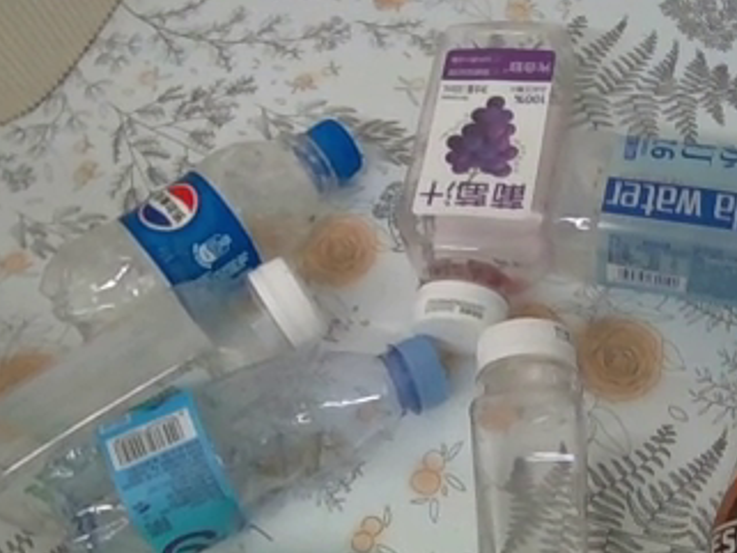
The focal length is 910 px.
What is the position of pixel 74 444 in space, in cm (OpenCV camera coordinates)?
(-11.5, 6.6, 36.0)

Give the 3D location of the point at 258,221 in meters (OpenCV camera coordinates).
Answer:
(-0.049, -0.024, 0.422)

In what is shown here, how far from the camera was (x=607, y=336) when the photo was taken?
39.3 cm

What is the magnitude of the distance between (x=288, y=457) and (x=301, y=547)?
4.5cm

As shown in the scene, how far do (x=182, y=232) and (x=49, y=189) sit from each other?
5.88 inches

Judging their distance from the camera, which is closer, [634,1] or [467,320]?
[467,320]

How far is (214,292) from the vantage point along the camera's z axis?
412mm

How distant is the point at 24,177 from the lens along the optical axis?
0.530 meters

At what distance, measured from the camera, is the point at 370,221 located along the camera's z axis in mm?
455

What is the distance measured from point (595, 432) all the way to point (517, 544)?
8.7 cm

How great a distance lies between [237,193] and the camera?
1.370ft

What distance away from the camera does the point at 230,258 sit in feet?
1.365

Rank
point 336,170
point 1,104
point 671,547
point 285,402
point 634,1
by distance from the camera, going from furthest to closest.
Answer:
point 1,104, point 634,1, point 336,170, point 285,402, point 671,547

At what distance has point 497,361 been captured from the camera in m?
0.345

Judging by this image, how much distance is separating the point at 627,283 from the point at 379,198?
0.139 metres

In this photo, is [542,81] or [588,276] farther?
[542,81]

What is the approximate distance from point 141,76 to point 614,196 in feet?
1.000

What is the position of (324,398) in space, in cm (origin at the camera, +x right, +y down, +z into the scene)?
(-1.8, 5.1, 37.8)

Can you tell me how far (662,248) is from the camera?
0.350 metres

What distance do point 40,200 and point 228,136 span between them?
111 millimetres

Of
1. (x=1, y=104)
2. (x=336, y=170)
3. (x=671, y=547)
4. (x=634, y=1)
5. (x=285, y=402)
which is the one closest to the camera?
(x=671, y=547)

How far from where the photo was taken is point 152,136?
1.705 feet

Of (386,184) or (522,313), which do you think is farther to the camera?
(386,184)
